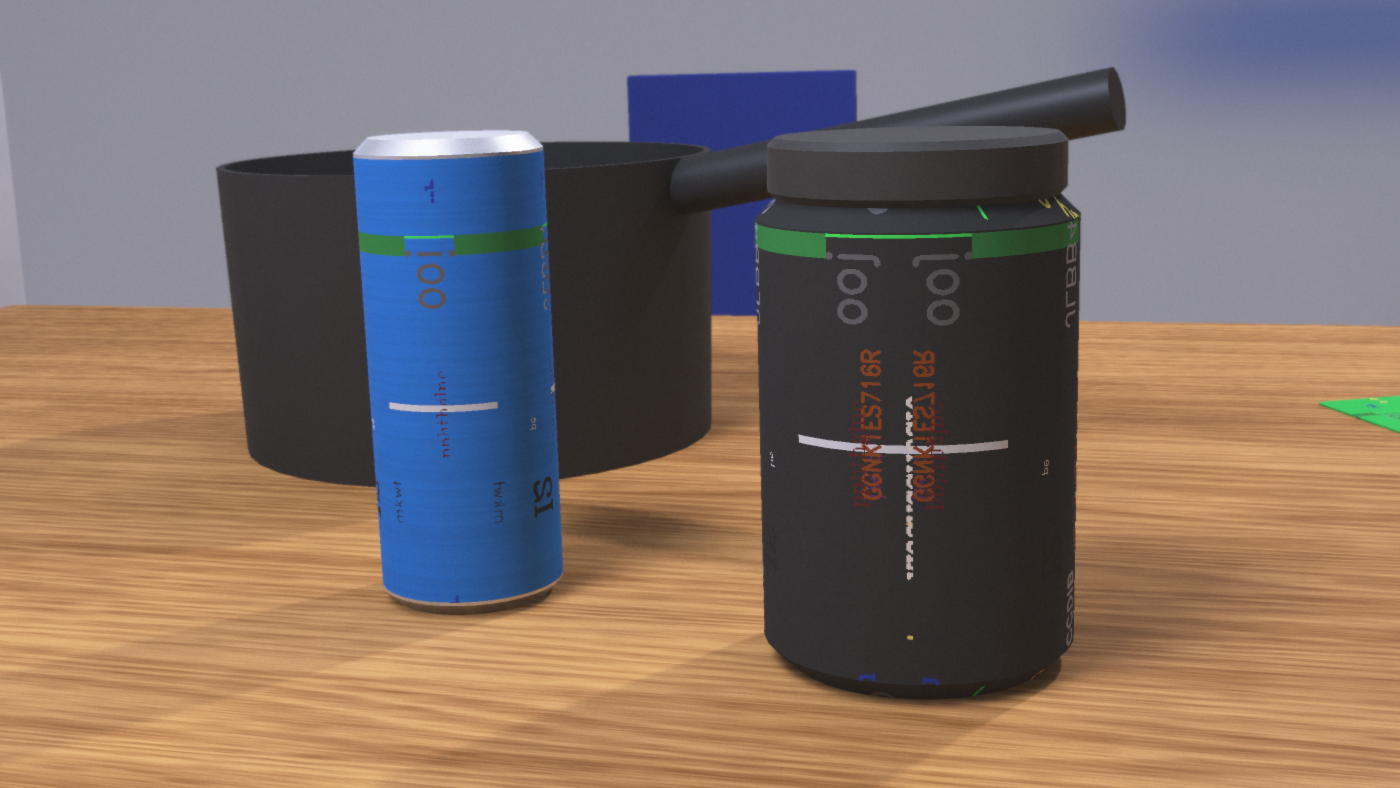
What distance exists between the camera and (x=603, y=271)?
0.620m

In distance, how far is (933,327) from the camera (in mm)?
383

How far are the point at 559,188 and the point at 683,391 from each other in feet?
0.340

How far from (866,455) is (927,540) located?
0.025 m

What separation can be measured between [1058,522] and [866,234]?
8.7 cm

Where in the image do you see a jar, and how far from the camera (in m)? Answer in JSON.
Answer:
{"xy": [918, 406], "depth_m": 0.387}

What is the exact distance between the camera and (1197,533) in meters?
0.536

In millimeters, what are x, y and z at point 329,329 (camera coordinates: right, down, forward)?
(-135, -24, 615)

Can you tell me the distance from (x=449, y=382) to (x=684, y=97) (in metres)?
3.269

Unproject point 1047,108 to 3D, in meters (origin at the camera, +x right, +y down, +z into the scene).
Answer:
(0.118, -0.097, 0.570)

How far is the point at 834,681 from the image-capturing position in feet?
1.353

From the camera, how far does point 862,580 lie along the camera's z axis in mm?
399

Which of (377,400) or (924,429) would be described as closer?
(924,429)

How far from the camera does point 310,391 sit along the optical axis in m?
0.627

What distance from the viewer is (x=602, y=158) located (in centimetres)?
77.3

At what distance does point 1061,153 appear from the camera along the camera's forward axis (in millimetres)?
397

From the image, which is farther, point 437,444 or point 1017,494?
point 437,444

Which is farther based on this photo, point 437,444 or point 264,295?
point 264,295
